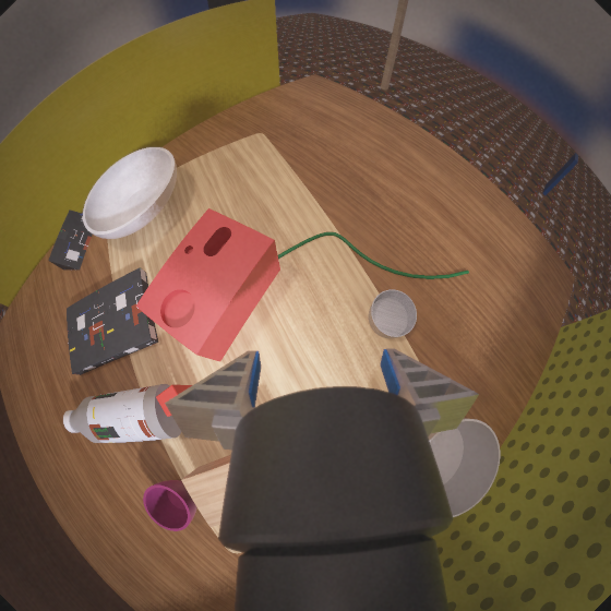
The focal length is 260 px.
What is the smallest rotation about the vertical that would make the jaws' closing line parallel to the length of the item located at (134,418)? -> 14 degrees
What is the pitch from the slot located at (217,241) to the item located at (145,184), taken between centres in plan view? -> 8.5 inches
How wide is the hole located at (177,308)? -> 1.5 inches
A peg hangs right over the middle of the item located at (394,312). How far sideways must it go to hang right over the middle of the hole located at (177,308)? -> 8.6 inches
